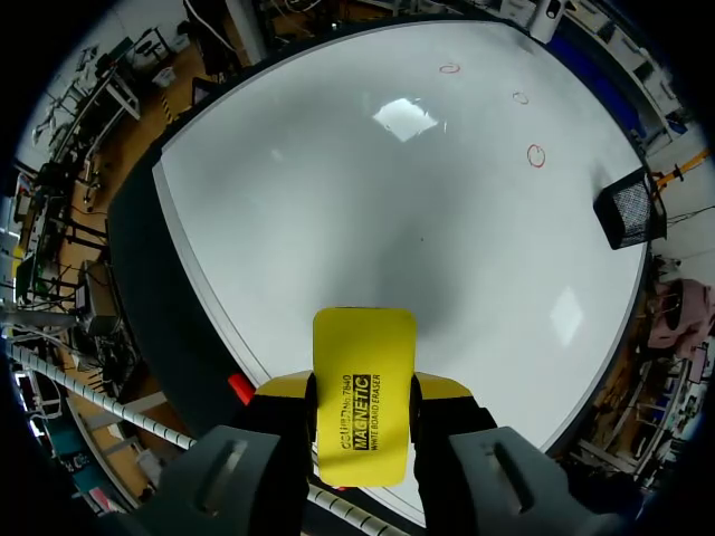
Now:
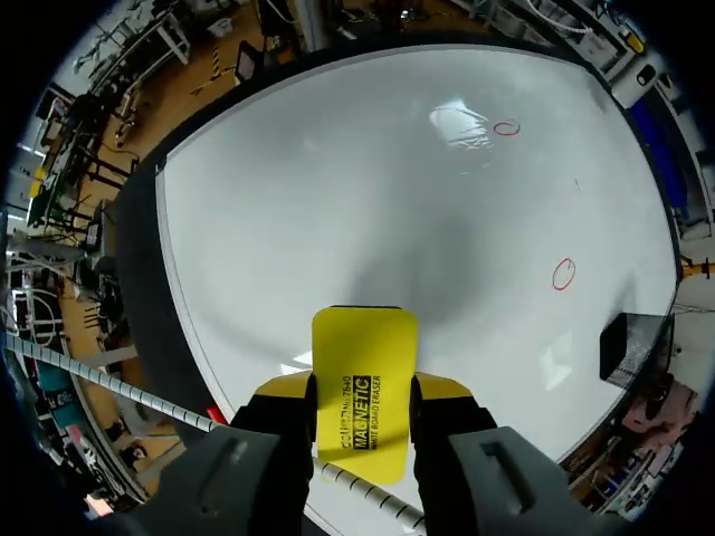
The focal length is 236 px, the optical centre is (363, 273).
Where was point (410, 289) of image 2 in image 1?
[416, 175]
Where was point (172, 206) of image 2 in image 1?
[174, 181]
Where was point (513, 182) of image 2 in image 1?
[466, 99]
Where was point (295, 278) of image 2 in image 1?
[311, 189]
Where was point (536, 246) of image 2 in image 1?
[503, 136]
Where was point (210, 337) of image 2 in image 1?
[226, 280]
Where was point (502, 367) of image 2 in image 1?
[521, 231]
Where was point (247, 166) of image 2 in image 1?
[247, 128]
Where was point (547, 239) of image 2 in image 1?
[510, 132]
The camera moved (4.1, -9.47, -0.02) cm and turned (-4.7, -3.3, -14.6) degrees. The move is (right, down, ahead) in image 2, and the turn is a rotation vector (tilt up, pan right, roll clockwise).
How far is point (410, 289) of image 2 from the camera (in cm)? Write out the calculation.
Match in image 1: (416, 175)
Lens distortion: too large to triangulate
Depth: about 17.4 cm
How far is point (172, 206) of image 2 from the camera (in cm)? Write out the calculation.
Match in image 1: (174, 181)
Lens distortion: too large to triangulate
Depth: about 18.7 cm
